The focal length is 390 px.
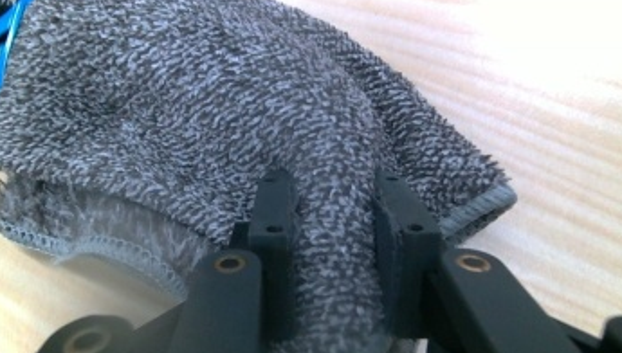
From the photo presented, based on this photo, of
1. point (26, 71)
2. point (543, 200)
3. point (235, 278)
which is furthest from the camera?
point (543, 200)

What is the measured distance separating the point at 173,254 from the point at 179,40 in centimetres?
5.6

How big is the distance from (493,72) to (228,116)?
105mm

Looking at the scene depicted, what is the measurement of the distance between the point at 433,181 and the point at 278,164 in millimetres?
39

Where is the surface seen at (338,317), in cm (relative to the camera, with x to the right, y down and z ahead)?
(0.5, 2.8, 7.7)

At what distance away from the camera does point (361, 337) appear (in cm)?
7.7

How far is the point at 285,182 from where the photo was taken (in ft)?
0.291

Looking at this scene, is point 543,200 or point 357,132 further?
point 543,200

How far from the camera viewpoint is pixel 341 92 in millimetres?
102

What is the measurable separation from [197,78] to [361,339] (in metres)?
0.073

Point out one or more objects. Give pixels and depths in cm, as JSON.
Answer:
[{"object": "cloth", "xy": [219, 116], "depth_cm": 9.8}]

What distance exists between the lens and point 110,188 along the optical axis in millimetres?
92

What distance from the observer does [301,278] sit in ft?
0.265

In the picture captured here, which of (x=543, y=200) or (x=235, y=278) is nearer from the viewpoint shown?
(x=235, y=278)

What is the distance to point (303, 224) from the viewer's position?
0.283 feet

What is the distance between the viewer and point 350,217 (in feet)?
0.286

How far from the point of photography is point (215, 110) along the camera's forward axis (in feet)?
0.322

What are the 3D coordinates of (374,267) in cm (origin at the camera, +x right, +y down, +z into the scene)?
(1.3, 2.0, 8.5)
